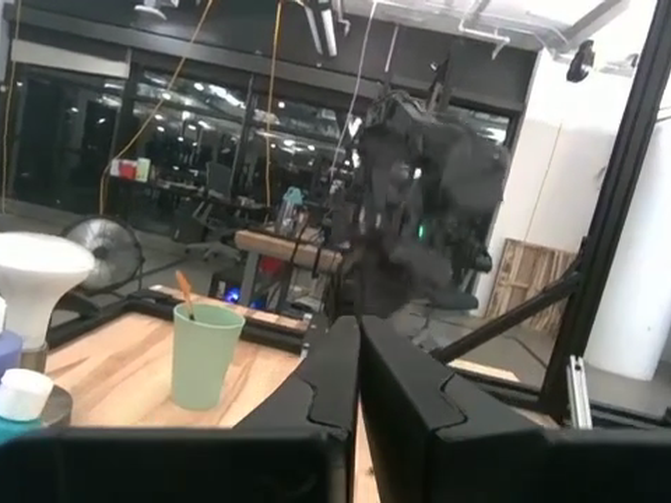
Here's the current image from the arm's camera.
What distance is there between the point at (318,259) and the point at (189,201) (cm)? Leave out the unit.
250
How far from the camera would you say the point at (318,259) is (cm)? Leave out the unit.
192
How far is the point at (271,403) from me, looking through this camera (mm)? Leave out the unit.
63
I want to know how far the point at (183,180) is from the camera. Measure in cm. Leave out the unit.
415
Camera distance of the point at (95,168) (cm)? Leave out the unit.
423
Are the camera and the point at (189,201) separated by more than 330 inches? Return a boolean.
False
